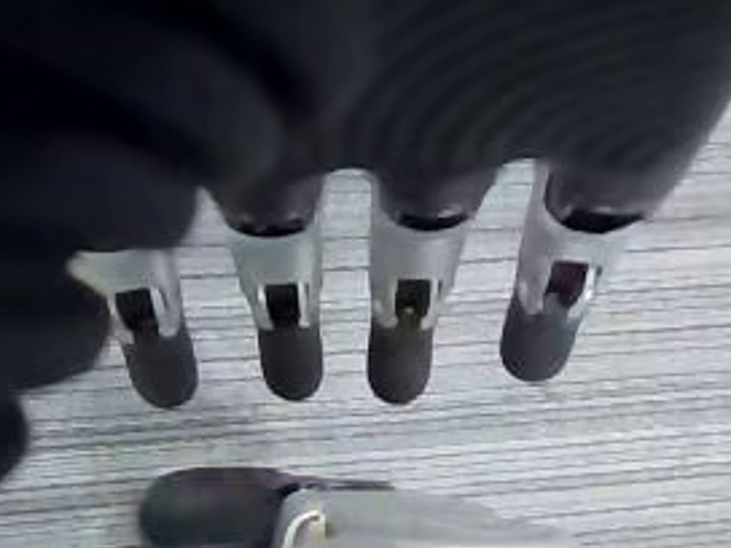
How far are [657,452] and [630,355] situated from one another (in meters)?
0.07

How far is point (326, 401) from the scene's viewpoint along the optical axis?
0.59 metres

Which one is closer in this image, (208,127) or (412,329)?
(208,127)

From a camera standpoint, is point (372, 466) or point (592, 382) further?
point (592, 382)

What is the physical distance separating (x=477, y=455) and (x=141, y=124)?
1.836 ft

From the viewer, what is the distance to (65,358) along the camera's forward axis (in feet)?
0.25

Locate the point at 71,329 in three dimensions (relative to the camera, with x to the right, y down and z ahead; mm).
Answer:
(-25, 4, 70)

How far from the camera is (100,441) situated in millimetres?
531

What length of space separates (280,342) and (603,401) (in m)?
0.51

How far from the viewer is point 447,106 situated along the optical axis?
0.09 meters

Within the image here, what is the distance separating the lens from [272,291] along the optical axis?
0.15 metres

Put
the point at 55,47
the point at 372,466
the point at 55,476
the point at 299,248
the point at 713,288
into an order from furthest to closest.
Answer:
the point at 713,288, the point at 372,466, the point at 55,476, the point at 299,248, the point at 55,47

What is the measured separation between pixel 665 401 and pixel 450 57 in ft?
1.99

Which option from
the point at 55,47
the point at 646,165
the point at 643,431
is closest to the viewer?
the point at 55,47

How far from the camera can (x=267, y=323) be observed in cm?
15.8

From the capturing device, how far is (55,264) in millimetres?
66

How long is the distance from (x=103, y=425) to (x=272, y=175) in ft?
1.57

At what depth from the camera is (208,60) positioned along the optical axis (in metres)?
0.07

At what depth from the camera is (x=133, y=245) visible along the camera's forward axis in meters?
0.08

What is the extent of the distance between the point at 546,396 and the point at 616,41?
562 mm

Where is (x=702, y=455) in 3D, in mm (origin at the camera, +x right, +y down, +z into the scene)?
(247, 134, 633)

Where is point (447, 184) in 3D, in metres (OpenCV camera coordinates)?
(0.010, -0.010, 0.107)

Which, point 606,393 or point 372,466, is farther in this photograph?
point 606,393
